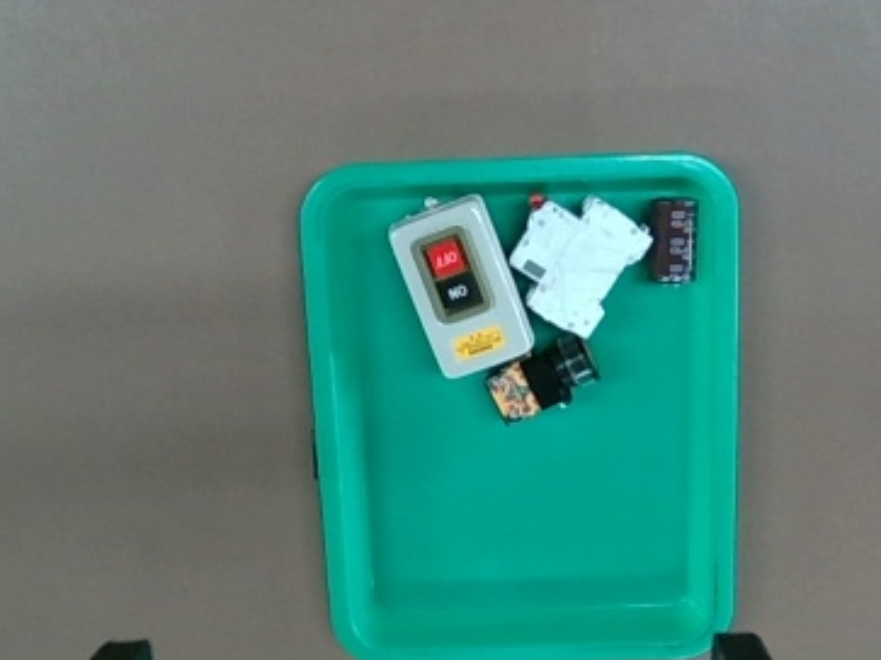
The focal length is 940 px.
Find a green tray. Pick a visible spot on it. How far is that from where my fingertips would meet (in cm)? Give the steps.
Where the fingertips would meet: pixel (438, 655), depth ~ 16.4 cm
Green tray: pixel (525, 556), depth ~ 63.1 cm
Forward = object depth - fingertip depth = 63.1 - 16.4 = 46.7 cm
Right of the fingertips ~ 2.9 cm
Down from the fingertips ~ 11.1 cm
Straight-line distance = sqrt(forward**2 + right**2 + down**2) = sqrt(46.7**2 + 2.9**2 + 11.1**2) = 48.1 cm
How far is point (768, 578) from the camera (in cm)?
63.4
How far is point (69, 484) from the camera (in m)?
0.625
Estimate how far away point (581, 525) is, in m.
0.626
